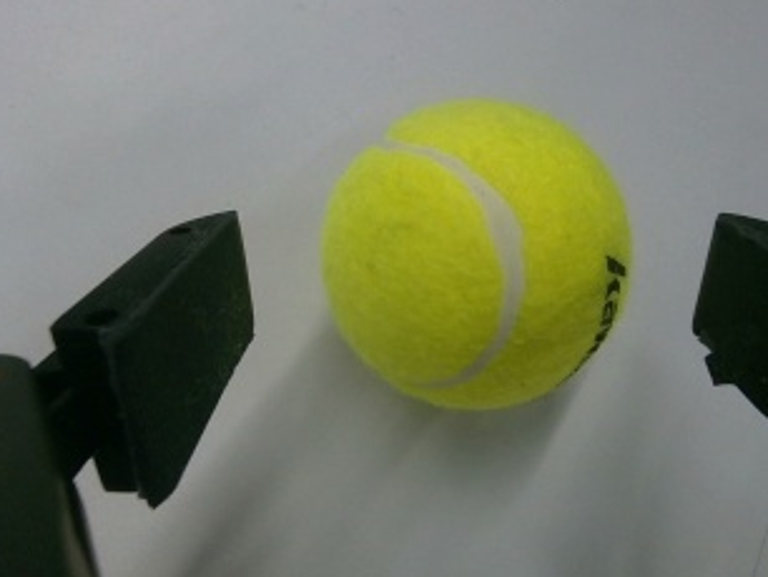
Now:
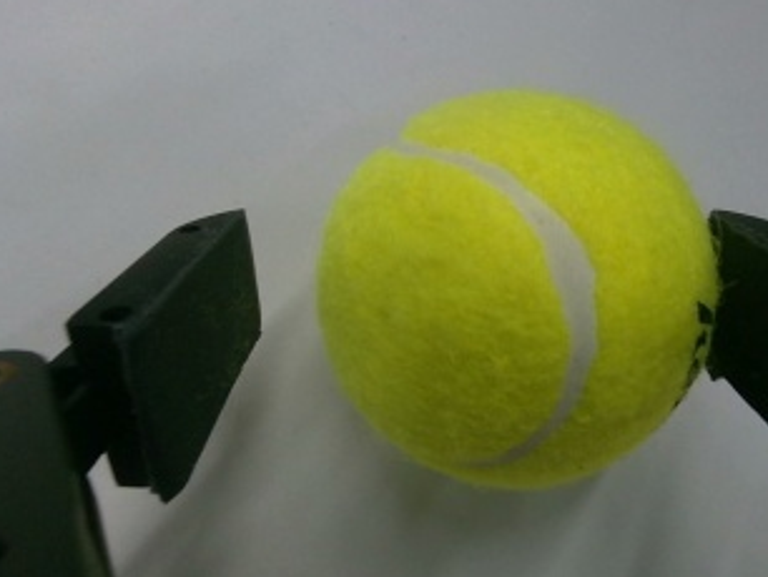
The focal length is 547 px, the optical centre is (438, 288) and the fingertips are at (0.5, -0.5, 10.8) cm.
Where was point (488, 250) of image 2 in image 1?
[444, 215]
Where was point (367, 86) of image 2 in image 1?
[360, 101]
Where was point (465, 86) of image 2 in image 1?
[445, 101]
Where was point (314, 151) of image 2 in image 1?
[315, 157]
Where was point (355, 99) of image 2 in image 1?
[350, 112]
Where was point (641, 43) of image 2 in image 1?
[603, 58]
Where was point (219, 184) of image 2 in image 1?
[233, 185]
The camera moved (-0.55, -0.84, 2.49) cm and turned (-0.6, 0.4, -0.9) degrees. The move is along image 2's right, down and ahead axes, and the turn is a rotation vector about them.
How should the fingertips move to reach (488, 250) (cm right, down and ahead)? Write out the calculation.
Same point in image 1: (444, 215)
Lens distortion: small
With the camera's turn undone = (444, 215) rotated by (0.6, -0.4, 0.9) degrees = (441, 209)
Parallax in x = 441 − 488 = -47 px
Pixels from centre = 441 − 438 = 3 px
Depth = (focal length × move right − pixels from centre × move ahead) / parallax = (547 × (-0.55) − 3 × 2.49) / (-47) = (-300.85 − 7.47) / (-47) = -308.32 / (-47) = 6.6 cm
Right of the camera = (x − centre x) × depth / focal length = (488 − 438) × 6.6 / 547 = 0.6 cm
Down from the camera = (y − centre y) × depth / focal length = (250 − 288) × 6.6 / 547 = -0.5 cm
From the fingertips = (right, down, depth) − fingertips = (0.6, -0.5, 6.6) − (0.5, -0.5, 10.8) = (0.1, 0.0, -4.2) cm
Between the fingers? maybe
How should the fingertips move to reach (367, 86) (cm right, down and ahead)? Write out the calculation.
Same point in image 1: (360, 101)
Lens distortion: small
With the camera's turn undone = (360, 101) rotated by (0.6, -0.4, 0.9) degrees = (359, 93)
Parallax in x = 359 − 367 = -8 px, too small to triangulate
Depth ≈ 15.5 cm
Right of the camera = (x − centre x) × depth / focal length = (367 − 438) × 15.5 / 547 = -2.0 cm
Down from the camera = (y − centre y) × depth / focal length = (86 − 288) × 15.5 / 547 = -5.7 cm
From the fingertips = (right, down, depth) − fingertips = (-2.0, -5.7, 15.5) − (0.5, -0.5, 10.8) = (-2.5, -5.2, 4.7) cm
Between the fingers? no
